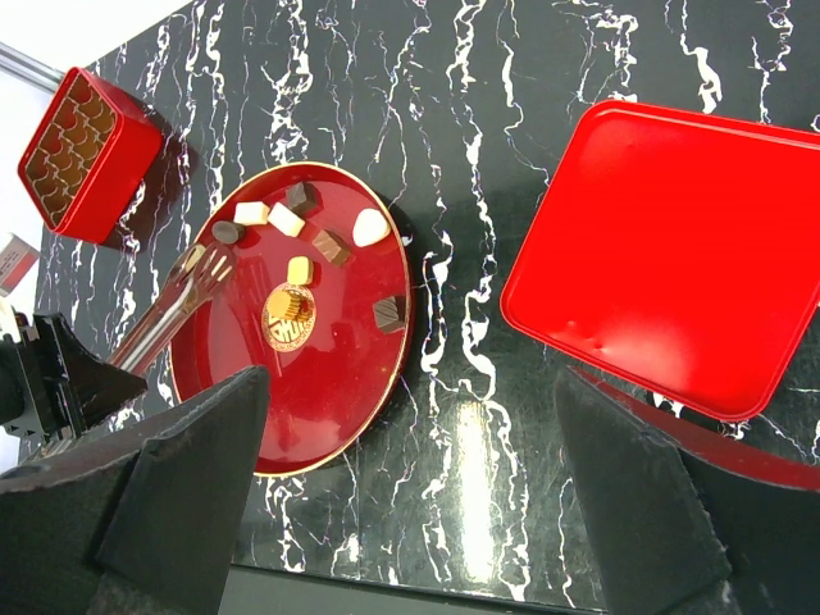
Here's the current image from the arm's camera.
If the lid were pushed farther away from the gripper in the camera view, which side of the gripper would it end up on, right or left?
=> right
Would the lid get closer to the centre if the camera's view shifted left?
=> no
